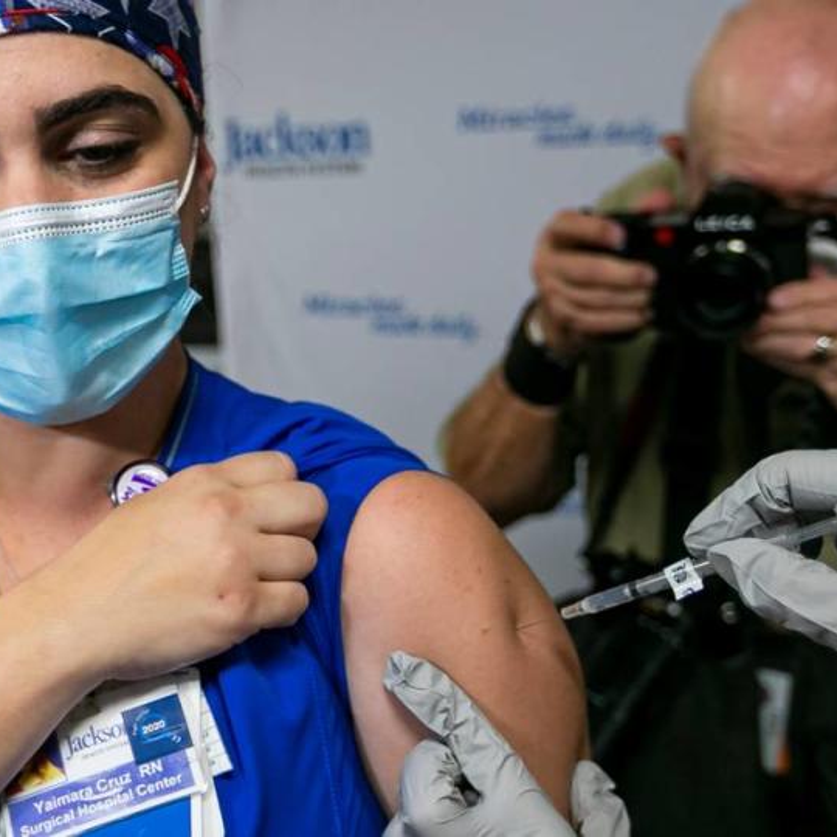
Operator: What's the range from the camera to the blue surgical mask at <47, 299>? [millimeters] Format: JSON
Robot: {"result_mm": 819}
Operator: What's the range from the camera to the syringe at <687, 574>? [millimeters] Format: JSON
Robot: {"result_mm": 750}
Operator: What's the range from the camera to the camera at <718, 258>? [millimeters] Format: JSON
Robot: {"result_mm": 1079}
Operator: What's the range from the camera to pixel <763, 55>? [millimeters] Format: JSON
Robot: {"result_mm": 1119}
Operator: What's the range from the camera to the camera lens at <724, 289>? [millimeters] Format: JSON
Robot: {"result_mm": 1079}
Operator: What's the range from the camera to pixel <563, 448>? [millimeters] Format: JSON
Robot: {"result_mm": 1293}
